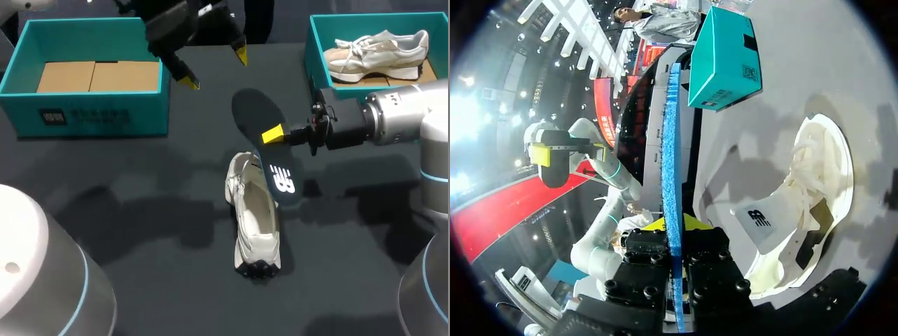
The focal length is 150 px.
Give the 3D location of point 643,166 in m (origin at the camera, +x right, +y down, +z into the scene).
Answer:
(-0.628, 0.107, 2.697)

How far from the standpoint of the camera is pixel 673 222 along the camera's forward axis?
0.211 feet

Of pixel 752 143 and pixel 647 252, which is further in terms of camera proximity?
pixel 752 143

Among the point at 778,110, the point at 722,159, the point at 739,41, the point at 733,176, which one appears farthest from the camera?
the point at 722,159

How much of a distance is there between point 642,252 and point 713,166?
2.086 feet

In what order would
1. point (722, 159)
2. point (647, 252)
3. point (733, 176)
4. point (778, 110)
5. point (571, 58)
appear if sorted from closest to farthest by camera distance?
point (647, 252) < point (778, 110) < point (733, 176) < point (722, 159) < point (571, 58)

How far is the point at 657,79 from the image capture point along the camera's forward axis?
2.448 metres

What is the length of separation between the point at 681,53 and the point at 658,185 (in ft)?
8.518

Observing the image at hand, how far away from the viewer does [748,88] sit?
331 mm

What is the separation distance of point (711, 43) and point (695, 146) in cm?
223.9

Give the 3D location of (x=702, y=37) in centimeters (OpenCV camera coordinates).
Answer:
(10.4, -50.6, 44.5)

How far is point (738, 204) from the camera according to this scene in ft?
1.374

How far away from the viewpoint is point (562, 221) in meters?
3.766

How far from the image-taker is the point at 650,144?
261.6 cm

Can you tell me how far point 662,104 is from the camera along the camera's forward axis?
251.9 centimetres

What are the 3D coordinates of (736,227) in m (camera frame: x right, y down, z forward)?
(0.185, 0.209, 0.406)

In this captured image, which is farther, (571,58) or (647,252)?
(571,58)

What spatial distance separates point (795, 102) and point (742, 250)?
15.75 inches

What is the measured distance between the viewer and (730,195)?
0.482m

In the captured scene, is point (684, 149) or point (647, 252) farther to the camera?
point (684, 149)

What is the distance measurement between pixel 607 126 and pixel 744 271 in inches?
202.89

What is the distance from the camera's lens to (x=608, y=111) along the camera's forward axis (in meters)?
4.442

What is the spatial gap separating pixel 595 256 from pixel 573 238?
5.951 meters
